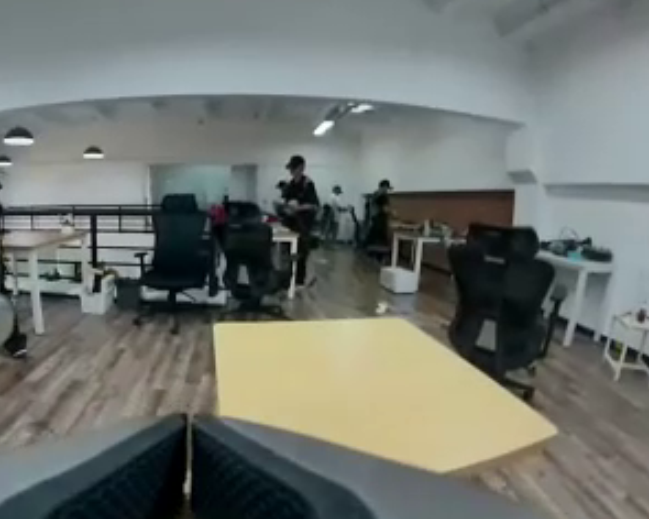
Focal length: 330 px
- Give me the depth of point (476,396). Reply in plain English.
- I'd estimate 0.74 meters.
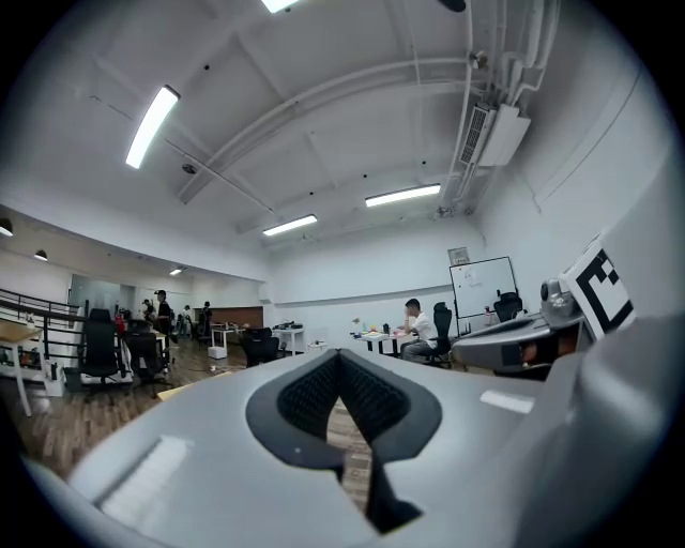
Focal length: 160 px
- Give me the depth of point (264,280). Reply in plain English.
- I'd estimate 4.75 meters.
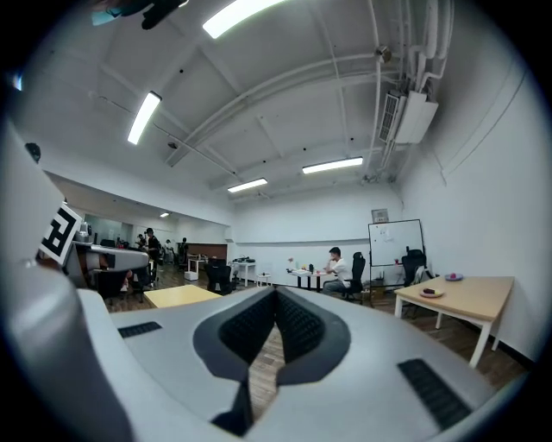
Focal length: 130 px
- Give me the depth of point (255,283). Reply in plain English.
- I'd estimate 4.48 meters.
